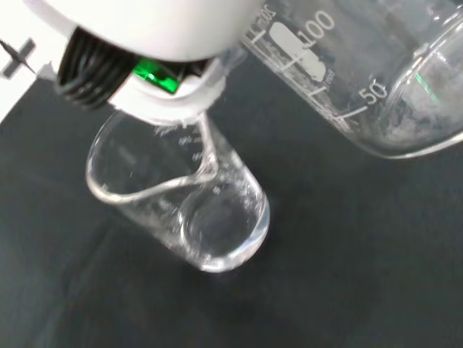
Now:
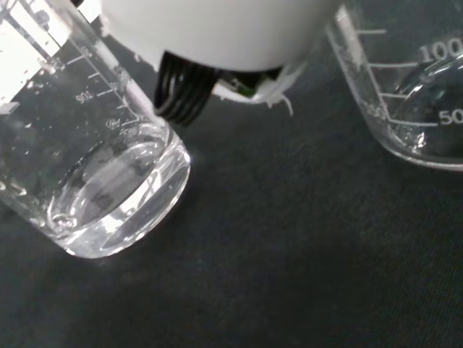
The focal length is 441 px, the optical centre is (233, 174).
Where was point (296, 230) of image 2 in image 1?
[348, 283]
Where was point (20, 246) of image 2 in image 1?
[147, 245]
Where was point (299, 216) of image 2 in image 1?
[349, 273]
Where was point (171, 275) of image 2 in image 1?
[271, 295]
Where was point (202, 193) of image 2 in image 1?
[283, 238]
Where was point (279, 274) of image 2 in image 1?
[339, 309]
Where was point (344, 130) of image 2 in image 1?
[376, 214]
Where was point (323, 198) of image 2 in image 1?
[363, 264]
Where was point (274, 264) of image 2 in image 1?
[336, 302]
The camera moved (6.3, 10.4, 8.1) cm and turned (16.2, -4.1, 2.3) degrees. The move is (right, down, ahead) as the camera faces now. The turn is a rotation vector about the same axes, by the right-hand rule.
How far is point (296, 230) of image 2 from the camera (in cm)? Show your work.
In image 1: (348, 283)
Lens distortion: small
Corrected for the turn = (348, 283) rotated by (-16.2, 4.1, -2.3) degrees = (407, 428)
Parallax in y = 428 - 230 = 198 px
Pixels from centre = 428 - 174 = 254 px
Depth = (focal length * move down - pixels from centre * move ahead) / parallax = (441 * 10.4 - 254 * 8.1) / 198 = (4586.4 - 2057.4) / 198 = 2529 / 198 = 12.8 cm
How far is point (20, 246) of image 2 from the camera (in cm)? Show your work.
In image 1: (147, 245)
Lens distortion: small
Corrected for the turn = (147, 245) rotated by (-16.2, 4.1, -2.3) degrees = (179, 384)
Parallax in x = 179 - 20 = 159 px
Pixels from centre = 179 - 233 = -54 px
Depth = (focal length * move right - pixels from centre * move ahead) / parallax = (441 * 6.3 - (-54) * 8.1) / 159 = (2778.3 - (-437.4)) / 159 = 3215.7 / 159 = 20.2 cm
